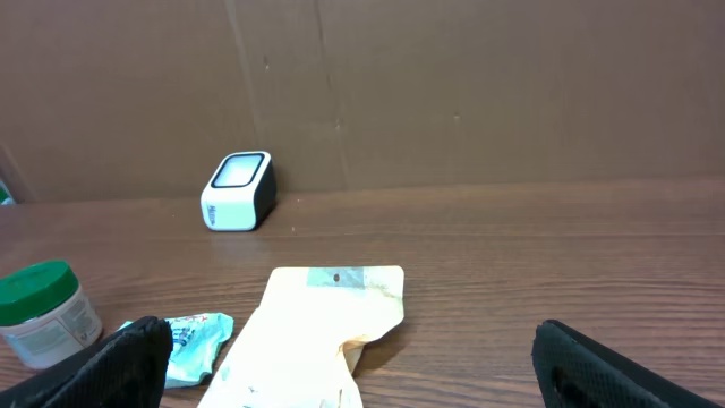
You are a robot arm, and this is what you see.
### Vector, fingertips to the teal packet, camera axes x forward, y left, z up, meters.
0.244, 0.147, -0.083

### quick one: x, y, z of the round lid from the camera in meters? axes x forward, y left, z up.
0.335, 0.292, -0.076

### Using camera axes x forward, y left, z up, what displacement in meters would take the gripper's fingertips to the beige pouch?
0.254, 0.026, -0.065

